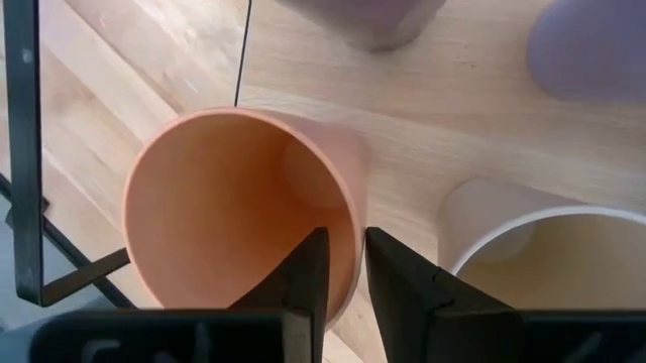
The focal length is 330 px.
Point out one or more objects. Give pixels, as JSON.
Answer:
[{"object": "orange cup", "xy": [243, 203]}]

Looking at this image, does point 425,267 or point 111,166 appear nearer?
point 425,267

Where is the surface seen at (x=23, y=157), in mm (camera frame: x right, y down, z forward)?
(-93, -8, 103)

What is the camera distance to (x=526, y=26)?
0.570 feet

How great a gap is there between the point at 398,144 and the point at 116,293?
33.3 centimetres

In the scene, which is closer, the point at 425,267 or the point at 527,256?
the point at 425,267

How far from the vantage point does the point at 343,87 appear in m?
0.202

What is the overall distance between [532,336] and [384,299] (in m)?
0.050

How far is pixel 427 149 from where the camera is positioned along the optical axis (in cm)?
19.9

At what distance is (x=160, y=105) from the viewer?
284 millimetres

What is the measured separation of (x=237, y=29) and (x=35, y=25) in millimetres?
178

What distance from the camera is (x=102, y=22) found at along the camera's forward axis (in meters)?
0.280

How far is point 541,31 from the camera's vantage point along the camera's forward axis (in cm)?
17.2

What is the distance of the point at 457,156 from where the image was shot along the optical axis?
196 mm

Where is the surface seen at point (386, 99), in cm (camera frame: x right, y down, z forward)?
(3.9, -5.1, 19.8)

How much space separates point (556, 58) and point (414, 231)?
0.403ft

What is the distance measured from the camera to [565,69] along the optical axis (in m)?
0.172
